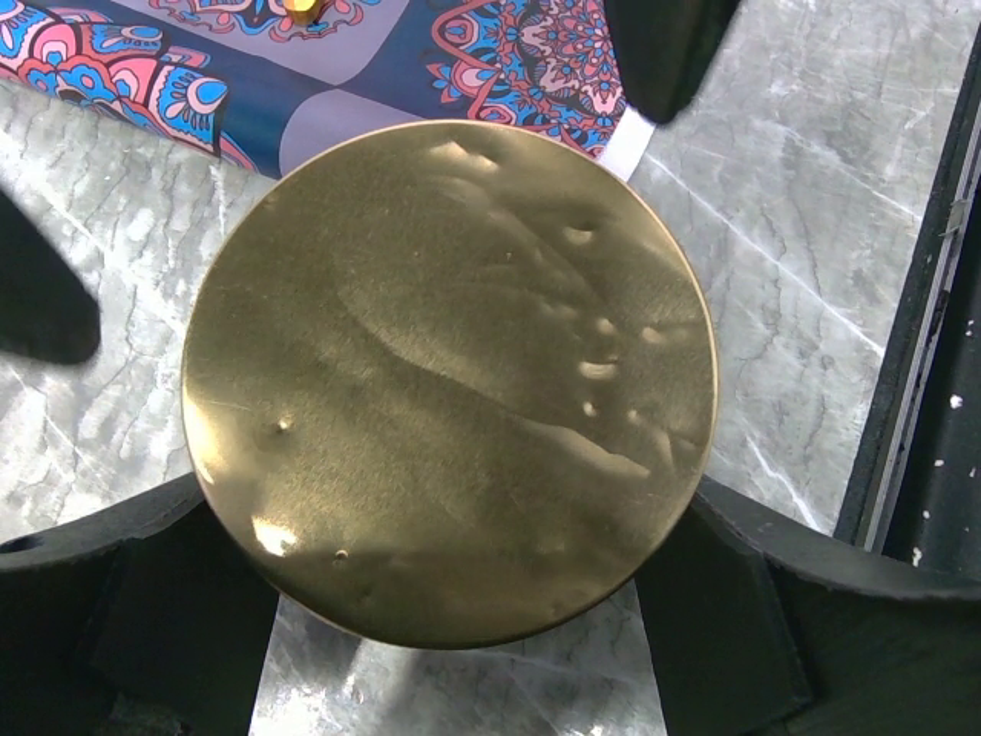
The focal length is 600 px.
The width across the round gold disc works out to 7.8 cm.
The 3D distance between the patterned mat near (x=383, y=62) and the round gold disc near (x=449, y=384) comes to 13.3 cm.
For the round gold disc versus the patterned mat, the deeper object is the patterned mat.
